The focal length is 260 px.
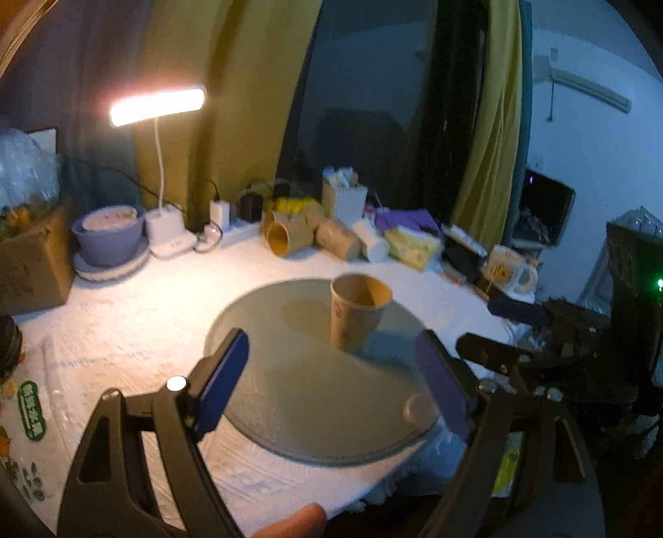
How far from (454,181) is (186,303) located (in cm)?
122.7

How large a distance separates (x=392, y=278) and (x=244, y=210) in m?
0.368

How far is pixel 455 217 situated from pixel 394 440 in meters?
1.179

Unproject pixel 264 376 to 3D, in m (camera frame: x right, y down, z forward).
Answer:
(-0.074, 0.120, 0.258)

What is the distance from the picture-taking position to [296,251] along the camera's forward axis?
0.531m

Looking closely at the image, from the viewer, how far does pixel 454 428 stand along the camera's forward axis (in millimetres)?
68

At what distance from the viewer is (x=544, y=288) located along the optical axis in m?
1.409

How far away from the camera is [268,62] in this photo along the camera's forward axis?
39.4cm

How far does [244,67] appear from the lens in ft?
1.237

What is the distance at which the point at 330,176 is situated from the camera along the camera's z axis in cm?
64.5

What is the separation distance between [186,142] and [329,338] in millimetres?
451

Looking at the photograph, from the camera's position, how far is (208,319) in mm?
318

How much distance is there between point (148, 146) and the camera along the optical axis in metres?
0.351

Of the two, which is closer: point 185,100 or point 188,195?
point 185,100

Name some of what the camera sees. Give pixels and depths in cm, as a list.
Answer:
- cup (358, 311): 26.4 cm

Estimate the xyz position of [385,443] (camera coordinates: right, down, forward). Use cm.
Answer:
(5.3, 17.2, 20.4)

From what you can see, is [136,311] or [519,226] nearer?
[136,311]

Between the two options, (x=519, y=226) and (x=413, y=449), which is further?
(x=519, y=226)
